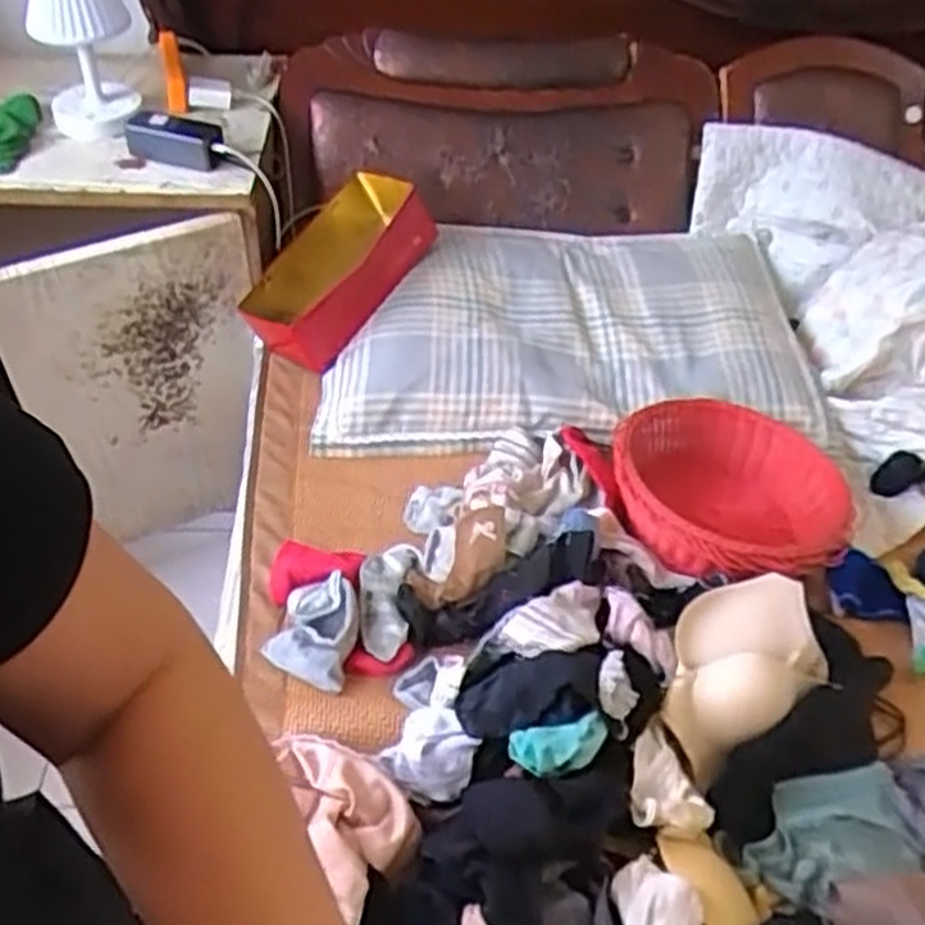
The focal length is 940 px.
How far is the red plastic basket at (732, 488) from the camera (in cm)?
114.0
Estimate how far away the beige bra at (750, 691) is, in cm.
94.5
